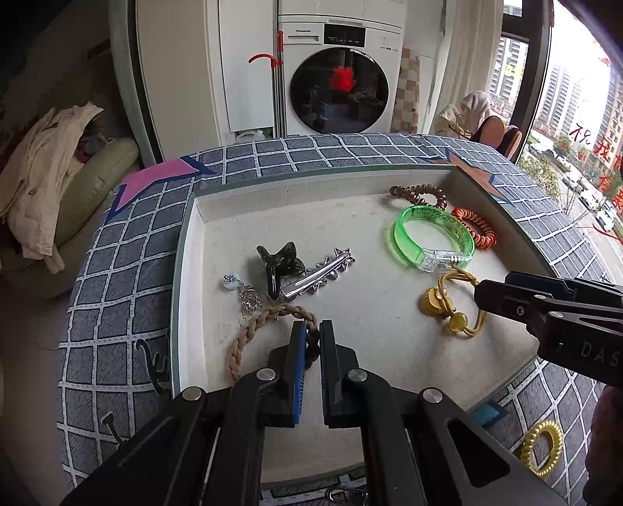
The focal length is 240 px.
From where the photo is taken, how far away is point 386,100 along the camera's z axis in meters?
1.009

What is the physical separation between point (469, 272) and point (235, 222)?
0.215 metres

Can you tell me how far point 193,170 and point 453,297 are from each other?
1.105 feet

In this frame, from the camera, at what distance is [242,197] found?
0.669 ft

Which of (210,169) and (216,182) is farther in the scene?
(210,169)

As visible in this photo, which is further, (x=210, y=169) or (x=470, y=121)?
(x=470, y=121)

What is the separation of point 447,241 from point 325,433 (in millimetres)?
190

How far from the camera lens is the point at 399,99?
3.461 feet

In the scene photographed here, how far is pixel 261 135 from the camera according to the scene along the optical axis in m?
1.117

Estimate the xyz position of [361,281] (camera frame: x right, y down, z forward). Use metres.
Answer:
(0.034, 0.011, 0.170)

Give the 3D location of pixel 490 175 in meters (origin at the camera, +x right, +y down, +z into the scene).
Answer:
(0.307, -0.159, 0.314)

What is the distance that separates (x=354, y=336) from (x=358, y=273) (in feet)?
0.163

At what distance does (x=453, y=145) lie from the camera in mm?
372

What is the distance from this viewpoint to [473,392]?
117 mm

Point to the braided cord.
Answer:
(249, 335)

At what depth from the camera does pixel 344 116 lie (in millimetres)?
1060

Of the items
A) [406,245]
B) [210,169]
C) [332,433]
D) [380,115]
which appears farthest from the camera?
[380,115]

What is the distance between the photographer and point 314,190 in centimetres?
22.0
